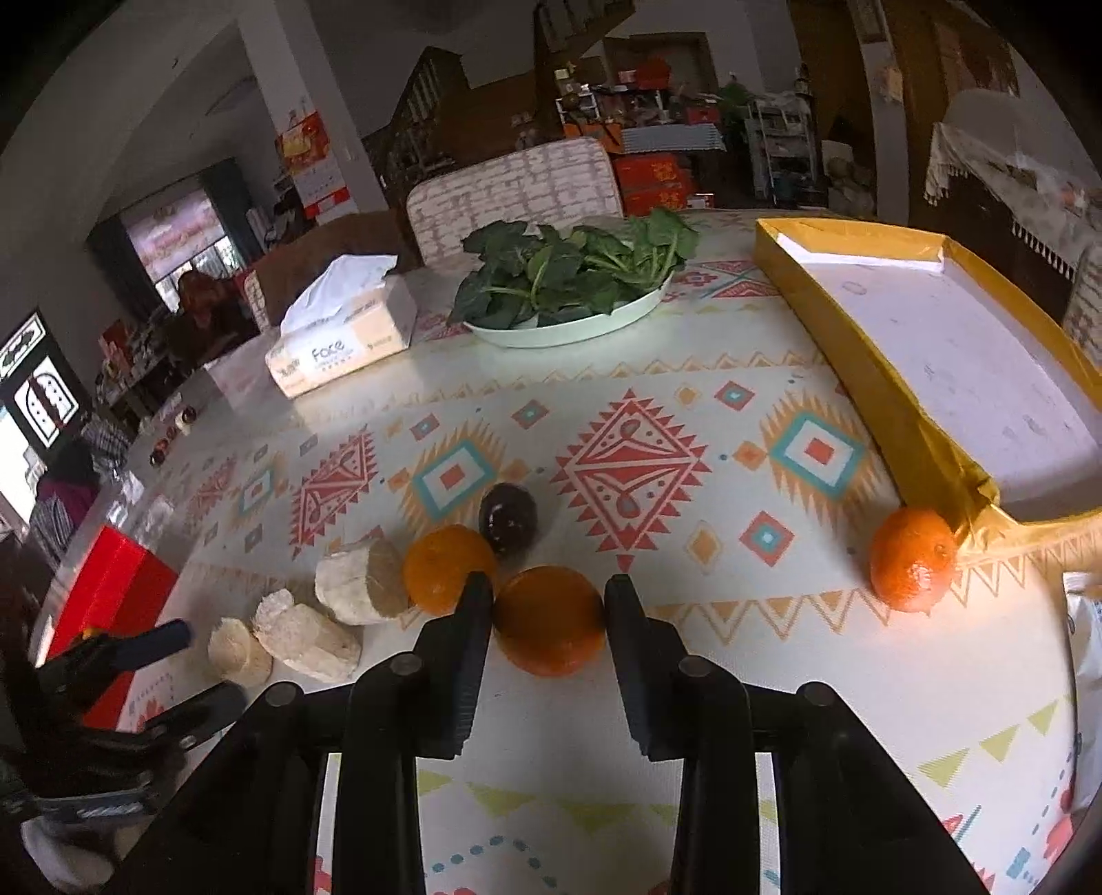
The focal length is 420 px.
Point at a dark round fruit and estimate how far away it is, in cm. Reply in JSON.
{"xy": [507, 517], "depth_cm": 16.2}
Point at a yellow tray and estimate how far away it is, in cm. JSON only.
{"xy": [860, 343], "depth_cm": 15.1}
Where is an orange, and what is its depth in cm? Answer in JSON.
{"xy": [549, 619], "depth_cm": 10.9}
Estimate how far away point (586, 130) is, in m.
1.802
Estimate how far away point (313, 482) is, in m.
0.260
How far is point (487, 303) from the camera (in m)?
0.293
